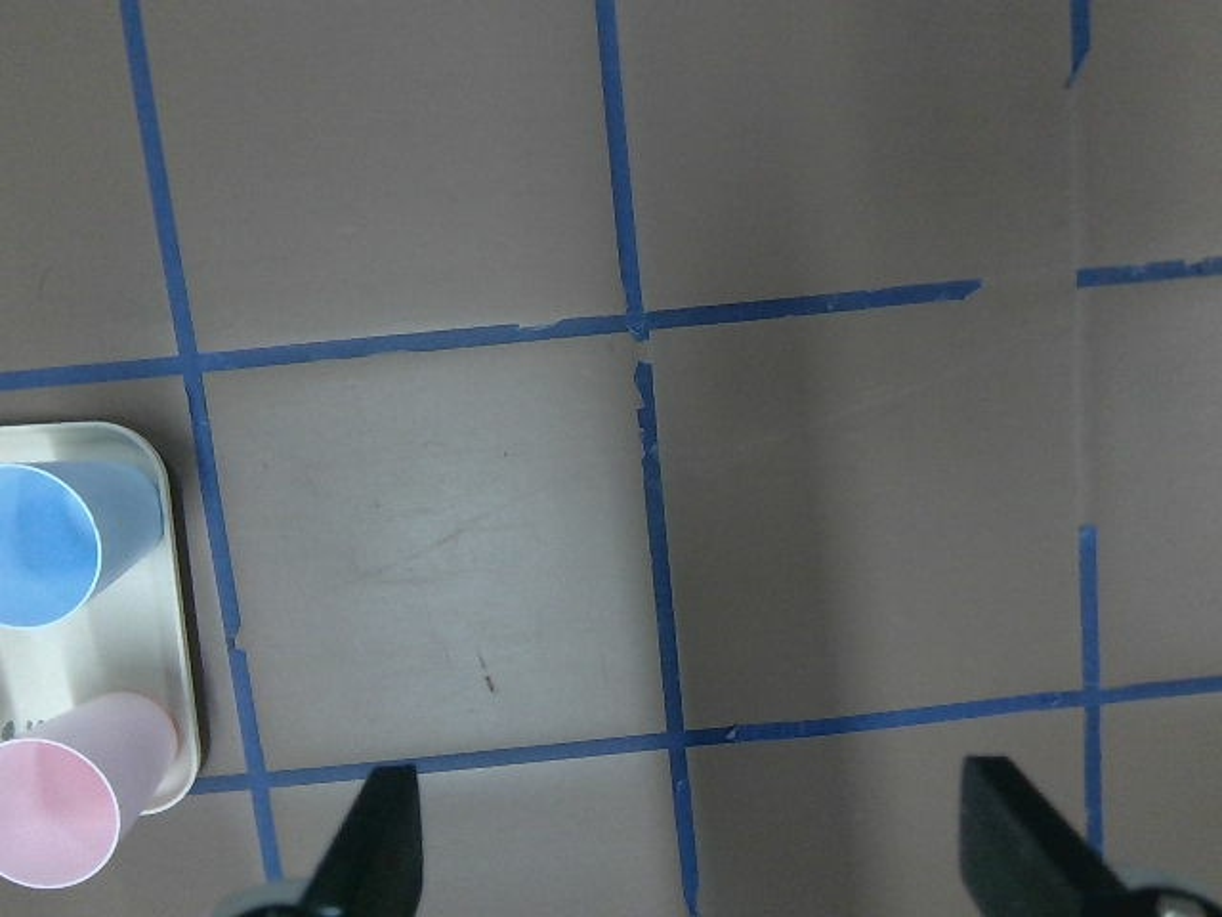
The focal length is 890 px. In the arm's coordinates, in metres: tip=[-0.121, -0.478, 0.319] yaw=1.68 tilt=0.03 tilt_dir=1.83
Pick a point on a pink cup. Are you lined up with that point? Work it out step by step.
Pink cup: at (107, 782)
Going straight down, the gripper lands at: (627, 501)
Offset right in the picture ≈ -0.249 m
Offset up in the picture ≈ -0.116 m
Picture right, in the arm's axes = (cos(yaw), sin(yaw)) = (cos(1.68), sin(1.68)) = (-0.109, 0.994)
Picture up, in the arm's axes = (-sin(yaw), cos(yaw)) = (-0.994, -0.109)
Move = offset right · picture right + offset up · picture up = -0.249 · (-0.109, 0.994) + (-0.116) · (-0.994, -0.109) = (0.142, -0.235) m
Target = tip + move = (-0.121, -0.478) + (0.142, -0.235) = (0.021, -0.713) m
Distance to move = √(0.142² + (-0.235)²) = 0.275 m
Lined up (within 0.02 m)? 0.275 ≥ 0.02, so no
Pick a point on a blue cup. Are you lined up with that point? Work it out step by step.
Blue cup: at (48, 545)
Going straight down, the gripper lands at: (627, 501)
Offset right in the picture ≈ -0.303 m
Offset up in the picture ≈ -0.013 m
Picture right, in the arm's axes = (cos(yaw), sin(yaw)) = (cos(1.68), sin(1.68)) = (-0.109, 0.994)
Picture up, in the arm's axes = (-sin(yaw), cos(yaw)) = (-0.994, -0.109)
Move = offset right · picture right + offset up · picture up = -0.303 · (-0.109, 0.994) + (-0.013) · (-0.994, -0.109) = (0.046, -0.300) m
Target = tip + move = (-0.121, -0.478) + (0.046, -0.300) = (-0.075, -0.778) m
Distance to move = √(0.046² + (-0.300)²) = 0.304 m
Lined up (within 0.02 m)? 0.304 ≥ 0.02, so no
